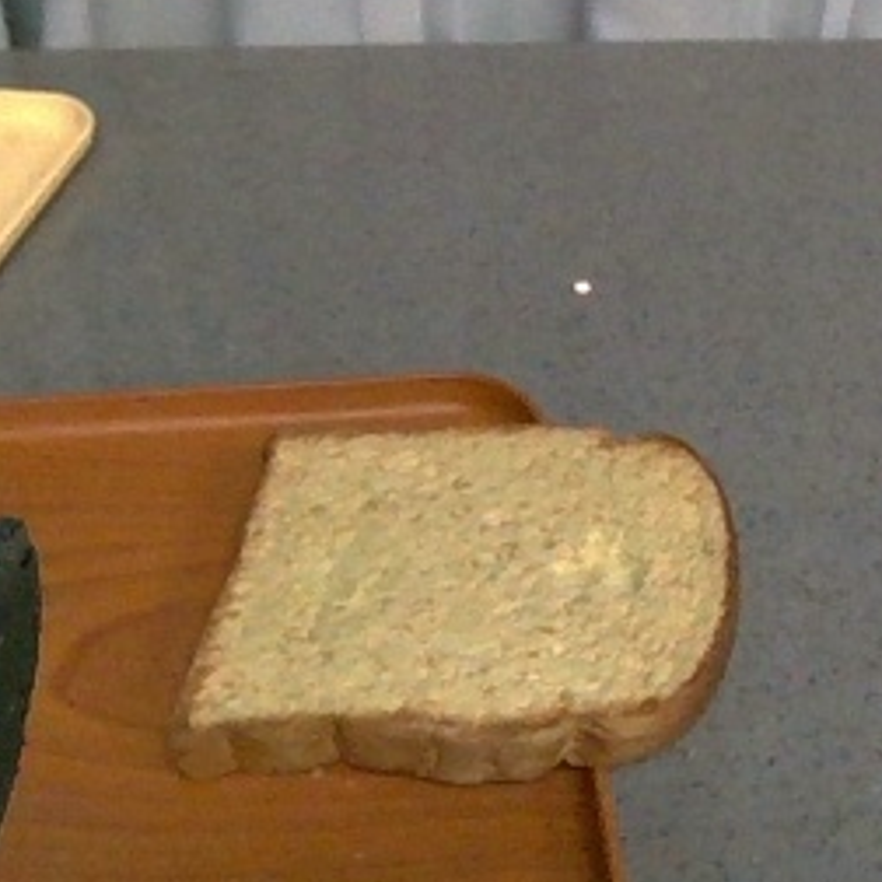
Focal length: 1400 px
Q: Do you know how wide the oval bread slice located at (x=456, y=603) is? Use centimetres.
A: 13.9 cm
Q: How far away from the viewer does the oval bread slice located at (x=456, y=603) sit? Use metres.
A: 0.368 m
